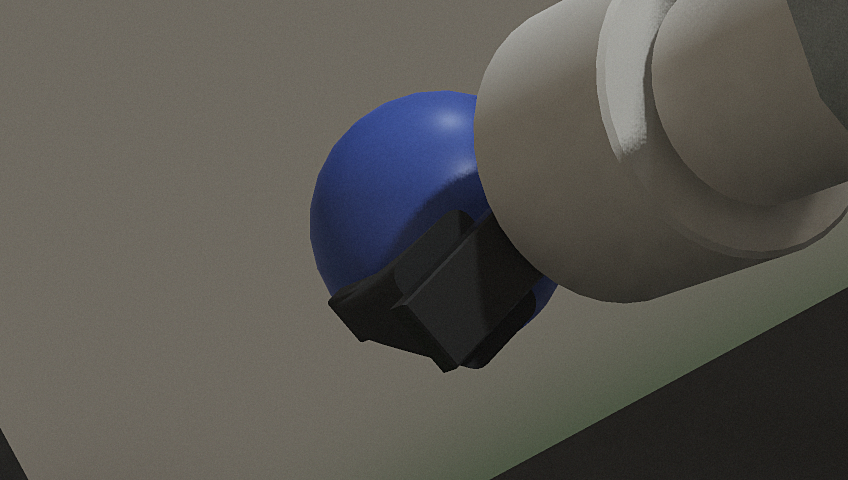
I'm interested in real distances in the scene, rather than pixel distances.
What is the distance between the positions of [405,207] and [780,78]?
0.433 feet

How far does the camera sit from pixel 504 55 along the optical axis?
1.686ft

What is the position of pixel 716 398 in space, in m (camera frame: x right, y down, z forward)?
(0.522, 0.283, 4.880)

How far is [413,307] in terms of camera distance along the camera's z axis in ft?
1.647

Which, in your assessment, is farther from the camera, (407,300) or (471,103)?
(471,103)

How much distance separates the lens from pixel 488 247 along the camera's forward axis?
1.680ft

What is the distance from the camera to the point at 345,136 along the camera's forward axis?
58.0 centimetres

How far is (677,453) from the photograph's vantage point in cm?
464.6

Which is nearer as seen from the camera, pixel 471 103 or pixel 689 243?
pixel 689 243

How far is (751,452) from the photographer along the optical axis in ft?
14.499

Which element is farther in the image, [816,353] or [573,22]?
[816,353]

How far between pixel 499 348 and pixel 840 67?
0.129 meters

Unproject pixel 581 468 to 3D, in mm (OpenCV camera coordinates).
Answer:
(281, 408, 4878)

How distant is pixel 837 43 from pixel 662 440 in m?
4.409

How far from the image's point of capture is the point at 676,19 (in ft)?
1.556

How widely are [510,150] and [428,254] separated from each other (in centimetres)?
2.7

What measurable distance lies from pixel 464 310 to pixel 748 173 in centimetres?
6.7

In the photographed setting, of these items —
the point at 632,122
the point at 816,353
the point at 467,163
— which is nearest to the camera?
the point at 632,122

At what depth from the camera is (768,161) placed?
1.514ft

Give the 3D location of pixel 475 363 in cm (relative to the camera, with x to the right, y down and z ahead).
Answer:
(1.0, 2.3, 51.3)

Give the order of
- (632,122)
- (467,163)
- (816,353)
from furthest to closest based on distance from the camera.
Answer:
1. (816,353)
2. (467,163)
3. (632,122)

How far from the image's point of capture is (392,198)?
1.841 feet

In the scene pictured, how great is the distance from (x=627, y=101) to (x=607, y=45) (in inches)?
0.41
